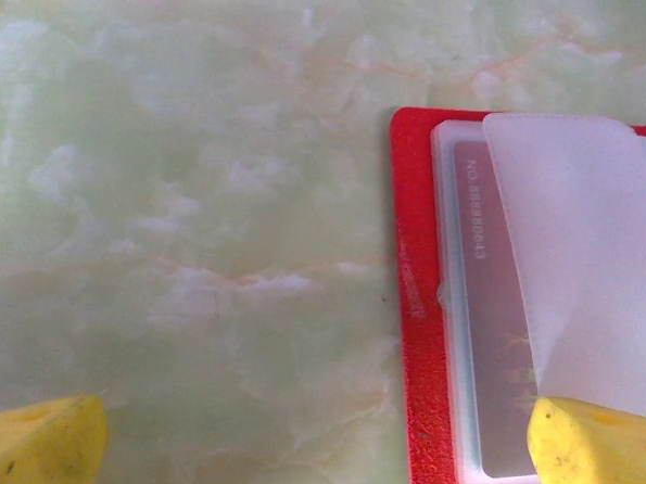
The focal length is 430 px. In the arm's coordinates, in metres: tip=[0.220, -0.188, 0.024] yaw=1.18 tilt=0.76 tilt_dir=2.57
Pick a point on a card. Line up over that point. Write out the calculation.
Card: pixel (496, 335)
Spot straight below the gripper: (308, 388)
Gap right in the image ≈ 0.044 m
Gap up in the image ≈ 0.013 m
Image right, in the arm's axes = (cos(yaw), sin(yaw)) = (cos(1.18), sin(1.18)) = (0.381, 0.925)
Image up, in the arm's axes = (-sin(yaw), cos(yaw)) = (-0.925, 0.381)
Move = gap right · image right + gap up · image up = 0.044 · (0.381, 0.925) + 0.013 · (-0.925, 0.381) = (0.005, 0.046) m
Target = tip + move = (0.220, -0.188) + (0.005, 0.046) = (0.225, -0.142) m
Length of the move = √(0.005² + 0.046²) = 0.046 m
Lined up before the move (within 0.02 m)? 0.046 ≥ 0.02, so no
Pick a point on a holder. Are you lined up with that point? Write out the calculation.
Holder: pixel (418, 326)
Spot straight below the gripper: (308, 388)
Gap right in the image ≈ 0.028 m
Gap up in the image ≈ 0.016 m
Image right, in the arm's axes = (cos(yaw), sin(yaw)) = (cos(1.18), sin(1.18)) = (0.381, 0.925)
Image up, in the arm's axes = (-sin(yaw), cos(yaw)) = (-0.925, 0.381)
Move = gap right · image right + gap up · image up = 0.028 · (0.381, 0.925) + 0.016 · (-0.925, 0.381) = (-0.004, 0.032) m
Target = tip + move = (0.220, -0.188) + (-0.004, 0.032) = (0.216, -0.156) m
Length of the move = √((-0.004)² + 0.032²) = 0.032 m
Lined up (within 0.02 m)? 0.032 ≥ 0.02, so no
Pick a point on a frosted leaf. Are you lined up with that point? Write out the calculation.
Frosted leaf: pixel (583, 237)
Spot straight below the gripper: (308, 388)
Gap right in the image ≈ 0.066 m
Gap up in the image ≈ 0.038 m
Image right, in the arm's axes = (cos(yaw), sin(yaw)) = (cos(1.18), sin(1.18)) = (0.381, 0.925)
Image up, in the arm's axes = (-sin(yaw), cos(yaw)) = (-0.925, 0.381)
Move = gap right · image right + gap up · image up = 0.066 · (0.381, 0.925) + 0.038 · (-0.925, 0.381) = (-0.010, 0.076) m
Target = tip + move = (0.220, -0.188) + (-0.010, 0.076) = (0.210, -0.112) m
Length of the move = √((-0.010)² + 0.076²) = 0.077 m
Lined up (within 0.02 m)? 0.077 ≥ 0.02, so no
